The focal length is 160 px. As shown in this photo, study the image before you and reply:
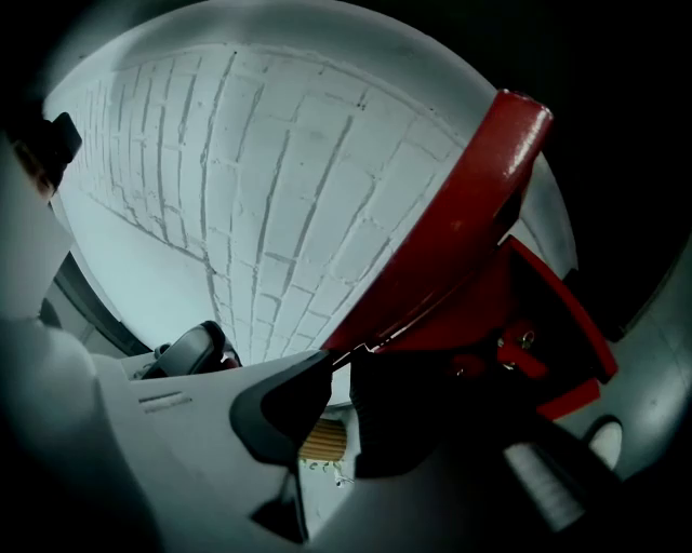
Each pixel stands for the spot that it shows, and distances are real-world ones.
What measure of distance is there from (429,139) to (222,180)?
300 mm

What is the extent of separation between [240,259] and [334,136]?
0.893 feet

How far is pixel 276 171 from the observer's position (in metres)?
0.19

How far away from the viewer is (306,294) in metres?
0.34

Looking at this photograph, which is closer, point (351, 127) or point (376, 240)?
point (351, 127)

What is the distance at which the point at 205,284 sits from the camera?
339mm

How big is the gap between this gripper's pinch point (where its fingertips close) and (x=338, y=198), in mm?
193

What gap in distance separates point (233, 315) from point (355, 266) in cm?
40.6

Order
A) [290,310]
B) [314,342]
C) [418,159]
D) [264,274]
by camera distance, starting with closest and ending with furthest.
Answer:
[418,159], [264,274], [290,310], [314,342]

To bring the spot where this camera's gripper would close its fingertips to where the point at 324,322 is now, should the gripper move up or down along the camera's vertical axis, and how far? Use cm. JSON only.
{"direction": "down", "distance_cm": 7.0}

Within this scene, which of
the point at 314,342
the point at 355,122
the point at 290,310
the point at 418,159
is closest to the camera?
the point at 355,122

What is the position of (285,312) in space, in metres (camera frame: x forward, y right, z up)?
(0.389, -0.153, -0.097)

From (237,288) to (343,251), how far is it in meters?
0.28

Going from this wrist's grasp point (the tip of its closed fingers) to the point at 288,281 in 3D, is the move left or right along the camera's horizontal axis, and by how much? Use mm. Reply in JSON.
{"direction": "left", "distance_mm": 113}

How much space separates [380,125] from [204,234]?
0.35 m

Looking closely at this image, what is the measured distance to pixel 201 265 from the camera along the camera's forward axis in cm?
29.8

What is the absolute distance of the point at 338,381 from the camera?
732mm

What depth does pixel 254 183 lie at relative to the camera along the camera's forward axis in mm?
201

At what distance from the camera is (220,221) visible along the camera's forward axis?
24.0 centimetres

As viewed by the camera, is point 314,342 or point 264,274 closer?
point 264,274

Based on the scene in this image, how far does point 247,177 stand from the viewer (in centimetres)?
19.6

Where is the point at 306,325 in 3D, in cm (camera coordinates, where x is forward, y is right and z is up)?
(42.0, -10.9, -13.9)

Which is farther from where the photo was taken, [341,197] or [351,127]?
[341,197]

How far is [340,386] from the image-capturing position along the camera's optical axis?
78.9cm

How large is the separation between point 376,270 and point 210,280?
389 millimetres

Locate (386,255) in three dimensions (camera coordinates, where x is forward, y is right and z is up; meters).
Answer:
(0.270, 0.066, 0.032)

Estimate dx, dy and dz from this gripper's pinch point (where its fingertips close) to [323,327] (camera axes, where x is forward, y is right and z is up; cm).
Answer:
(31.5, -5.6, -9.1)
